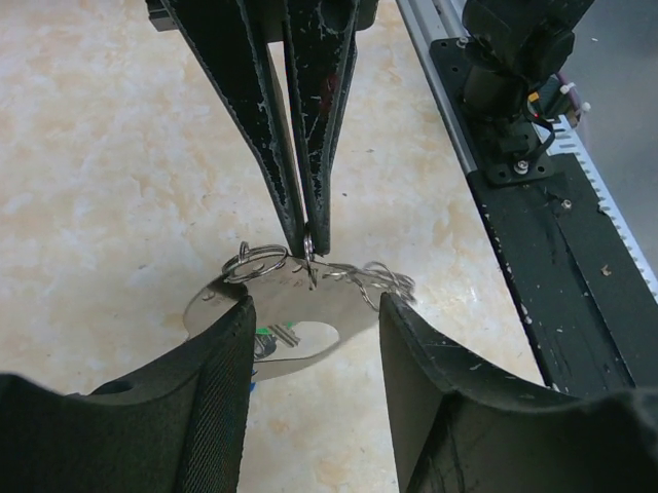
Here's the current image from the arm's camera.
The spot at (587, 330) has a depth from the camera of 37cm.
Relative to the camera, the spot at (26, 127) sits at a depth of 42cm.
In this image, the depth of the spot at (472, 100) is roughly 44cm.
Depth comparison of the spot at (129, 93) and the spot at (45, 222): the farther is the spot at (129, 93).
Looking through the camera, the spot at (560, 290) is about 38cm away.
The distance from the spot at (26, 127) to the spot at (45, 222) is 12cm.
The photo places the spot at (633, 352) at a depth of 36cm.
